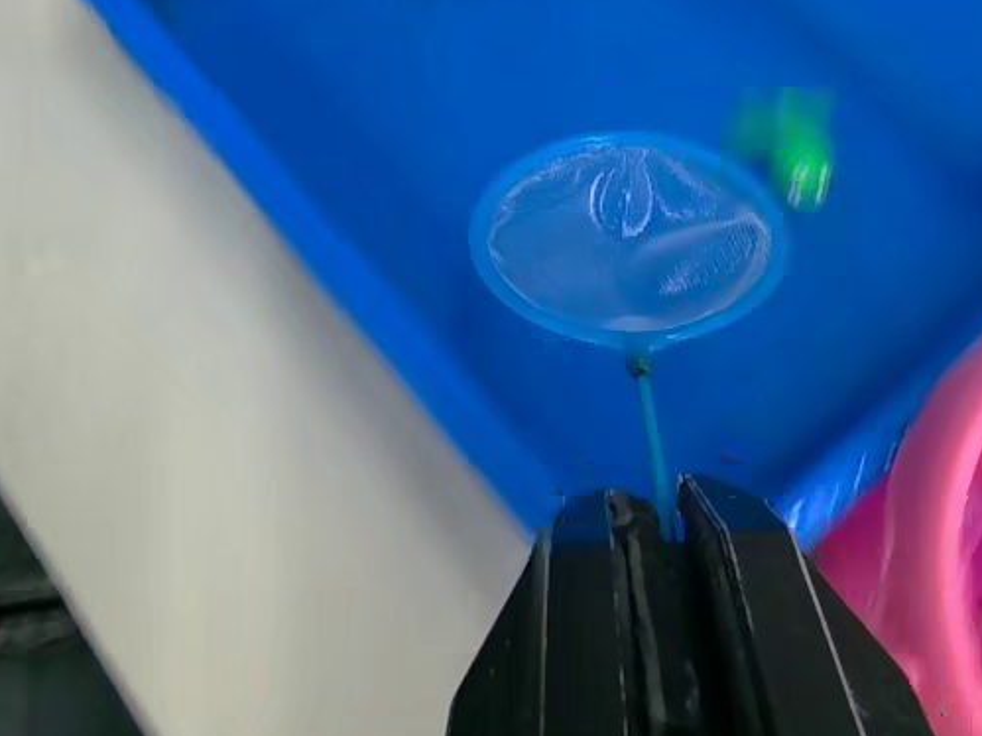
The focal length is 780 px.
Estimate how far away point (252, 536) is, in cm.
23.4
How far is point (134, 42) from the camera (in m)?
0.214
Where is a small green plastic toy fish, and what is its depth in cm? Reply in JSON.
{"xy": [784, 132], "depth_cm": 25.4}
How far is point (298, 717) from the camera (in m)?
0.219
